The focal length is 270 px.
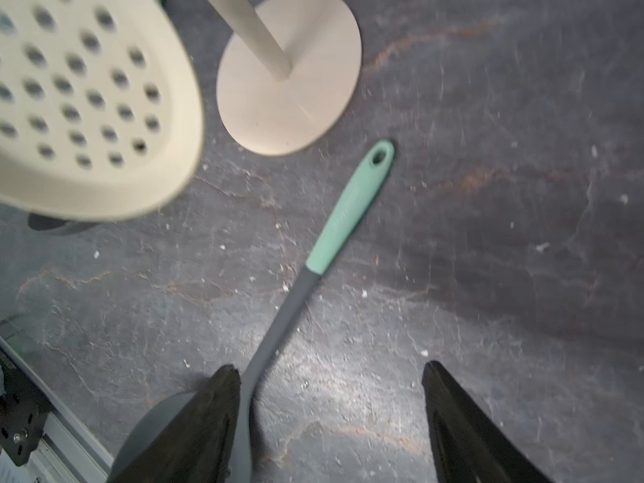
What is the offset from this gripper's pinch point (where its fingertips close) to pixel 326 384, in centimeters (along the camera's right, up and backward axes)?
(0.0, -5.1, -10.8)

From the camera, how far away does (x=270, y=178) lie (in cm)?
23.5

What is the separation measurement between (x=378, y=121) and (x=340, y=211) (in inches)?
2.84

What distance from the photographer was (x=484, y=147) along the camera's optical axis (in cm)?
17.7

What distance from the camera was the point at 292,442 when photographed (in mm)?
210

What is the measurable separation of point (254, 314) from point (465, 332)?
0.526 feet

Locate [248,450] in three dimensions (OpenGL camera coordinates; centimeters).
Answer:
(-5.6, -14.9, -21.3)

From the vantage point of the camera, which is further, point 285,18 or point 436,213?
point 285,18

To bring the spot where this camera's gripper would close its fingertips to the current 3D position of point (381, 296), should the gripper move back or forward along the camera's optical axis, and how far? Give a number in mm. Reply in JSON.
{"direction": "forward", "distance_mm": 98}

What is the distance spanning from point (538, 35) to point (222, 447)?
267 millimetres

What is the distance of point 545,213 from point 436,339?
0.100 meters

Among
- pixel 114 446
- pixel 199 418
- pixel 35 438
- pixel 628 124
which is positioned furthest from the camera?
pixel 35 438

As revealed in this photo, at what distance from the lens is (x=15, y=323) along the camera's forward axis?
0.355 m

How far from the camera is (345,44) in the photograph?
212 millimetres

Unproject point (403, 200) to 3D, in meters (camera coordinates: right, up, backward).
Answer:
(0.059, 0.028, -0.194)

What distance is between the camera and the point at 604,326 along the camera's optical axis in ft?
0.490

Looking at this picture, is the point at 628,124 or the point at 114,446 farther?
the point at 114,446

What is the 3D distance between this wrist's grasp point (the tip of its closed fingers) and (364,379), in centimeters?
11.1

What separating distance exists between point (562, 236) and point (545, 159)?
0.148 ft

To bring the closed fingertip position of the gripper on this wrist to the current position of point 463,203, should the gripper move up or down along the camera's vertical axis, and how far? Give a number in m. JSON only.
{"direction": "up", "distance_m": 0.072}

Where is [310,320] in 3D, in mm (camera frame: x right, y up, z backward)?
(-9, -57, -213)

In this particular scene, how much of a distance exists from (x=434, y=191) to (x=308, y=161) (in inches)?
3.99

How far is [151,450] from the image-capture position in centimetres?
6.4

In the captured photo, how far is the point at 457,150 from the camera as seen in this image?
183mm

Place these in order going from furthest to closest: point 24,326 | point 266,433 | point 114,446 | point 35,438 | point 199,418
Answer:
point 24,326 > point 35,438 > point 114,446 > point 266,433 > point 199,418

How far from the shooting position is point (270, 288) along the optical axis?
227mm

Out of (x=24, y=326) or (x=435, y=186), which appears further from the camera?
(x=24, y=326)
